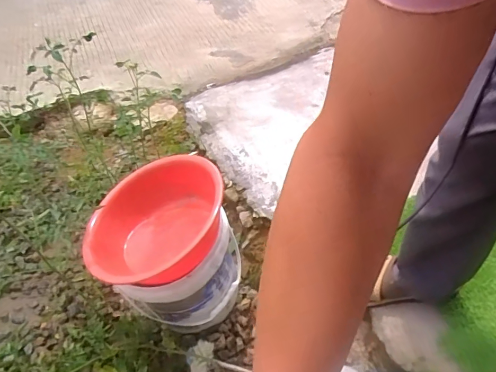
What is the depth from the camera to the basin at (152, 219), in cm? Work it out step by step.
Edges: (88, 222), (219, 221)
True span parallel to the image plane ≈ 29.2 cm
Span in pixels = √((219 - 88)² + (222 - 221)²) = 131 px
Focal length ≈ 410 px
Distance from the camera = focal length × true span / span in pixels = 410 × 29.2 / 131 = 91.4 cm
